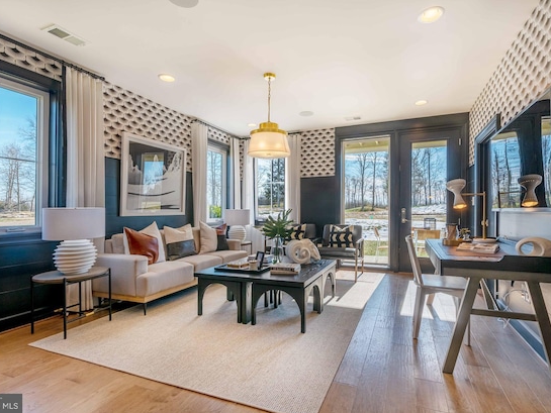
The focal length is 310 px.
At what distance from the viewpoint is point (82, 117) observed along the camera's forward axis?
345cm

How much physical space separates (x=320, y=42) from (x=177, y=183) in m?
3.12

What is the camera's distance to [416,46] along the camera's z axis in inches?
117

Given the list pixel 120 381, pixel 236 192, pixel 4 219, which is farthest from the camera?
pixel 236 192

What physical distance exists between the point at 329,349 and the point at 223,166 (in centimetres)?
465

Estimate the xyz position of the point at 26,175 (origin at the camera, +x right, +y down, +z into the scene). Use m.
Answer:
(-2.52, -0.32, 3.14)

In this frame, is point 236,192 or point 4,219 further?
point 236,192

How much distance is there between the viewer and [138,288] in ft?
10.5

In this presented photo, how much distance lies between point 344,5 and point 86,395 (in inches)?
126

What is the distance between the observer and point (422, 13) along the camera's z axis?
2.47m

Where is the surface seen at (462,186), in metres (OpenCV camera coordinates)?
(1.78, -0.19, 2.91)

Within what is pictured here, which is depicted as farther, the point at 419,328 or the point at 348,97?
the point at 348,97

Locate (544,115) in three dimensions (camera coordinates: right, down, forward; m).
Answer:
(1.84, -0.62, 2.09)

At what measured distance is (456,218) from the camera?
5069mm

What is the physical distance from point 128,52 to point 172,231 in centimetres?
227

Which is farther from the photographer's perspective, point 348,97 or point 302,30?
point 348,97

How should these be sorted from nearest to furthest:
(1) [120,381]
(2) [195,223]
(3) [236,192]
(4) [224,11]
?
(1) [120,381] → (4) [224,11] → (2) [195,223] → (3) [236,192]

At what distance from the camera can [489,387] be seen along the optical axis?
1906mm

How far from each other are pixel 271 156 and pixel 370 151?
9.08 ft

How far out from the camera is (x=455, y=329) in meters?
2.08

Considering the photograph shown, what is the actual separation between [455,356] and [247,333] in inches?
63.6

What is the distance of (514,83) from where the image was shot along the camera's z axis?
289cm

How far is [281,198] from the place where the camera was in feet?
21.5
